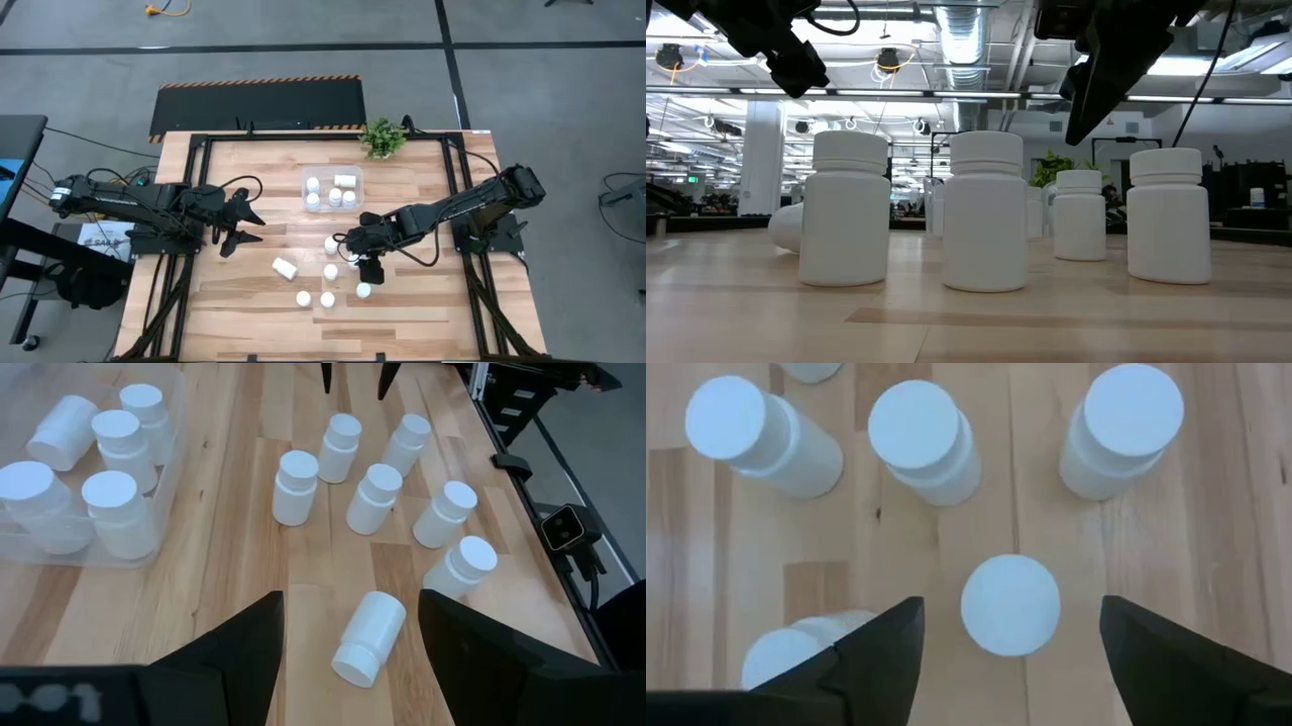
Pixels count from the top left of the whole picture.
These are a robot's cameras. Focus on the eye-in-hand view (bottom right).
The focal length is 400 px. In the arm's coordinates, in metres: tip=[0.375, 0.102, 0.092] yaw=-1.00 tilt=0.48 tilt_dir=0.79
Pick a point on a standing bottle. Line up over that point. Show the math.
Standing bottle: at (1009, 605)
Going straight down, the gripper lands at: (1016, 604)
Error right in the picture ≈ -0.003 m
Error up in the picture ≈ -0.001 m
Picture right, in the arm's axes = (cos(yaw), sin(yaw)) = (cos(-1.00), sin(-1.00)) = (0.540, -0.841)
Picture up, in the arm's axes = (-sin(yaw), cos(yaw)) = (0.841, 0.540)
Move = error right × picture right + error up × picture up = -0.003 × (0.540, -0.841) + (-0.001) × (0.841, 0.540) = (-0.002, 0.002) m
New position = tip + move = (0.375, 0.102) + (-0.002, 0.002) = (0.373, 0.104) m
Length of the move = √((-0.002)² + 0.002²) = 0.003 m
Lined up before the move (within 0.02 m)? 0.003 < 0.02, so yes
